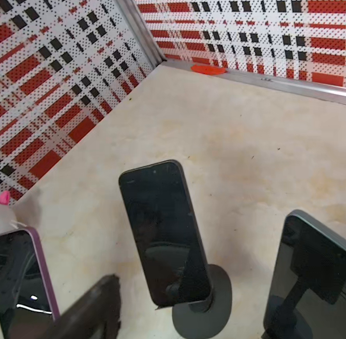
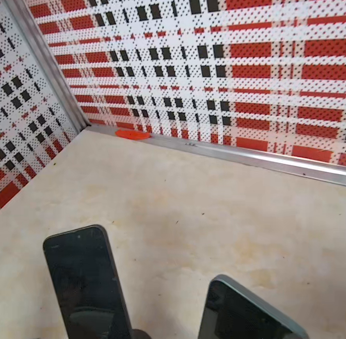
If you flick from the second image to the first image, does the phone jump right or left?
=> right
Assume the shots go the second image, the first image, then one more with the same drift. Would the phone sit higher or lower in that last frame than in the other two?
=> higher
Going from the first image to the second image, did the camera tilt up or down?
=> up
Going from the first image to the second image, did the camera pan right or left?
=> right
